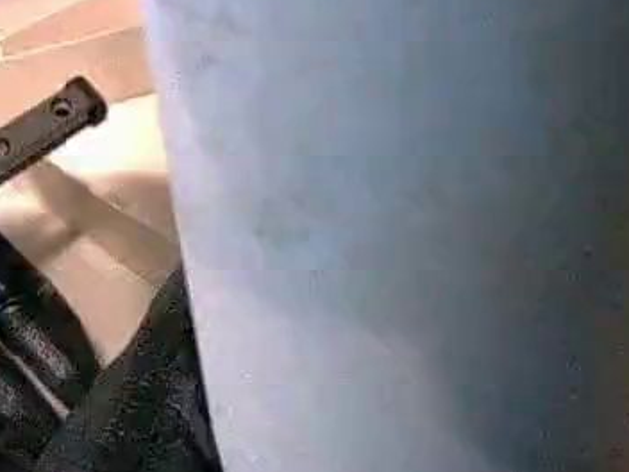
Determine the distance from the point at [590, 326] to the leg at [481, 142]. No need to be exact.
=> 18 mm.
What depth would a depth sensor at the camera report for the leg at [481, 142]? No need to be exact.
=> 43 mm.
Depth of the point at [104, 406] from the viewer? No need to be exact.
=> 75 mm.
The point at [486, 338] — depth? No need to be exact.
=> 52 mm.
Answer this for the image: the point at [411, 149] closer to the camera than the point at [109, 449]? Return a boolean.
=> True
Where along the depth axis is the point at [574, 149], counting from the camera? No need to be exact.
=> 43 mm.
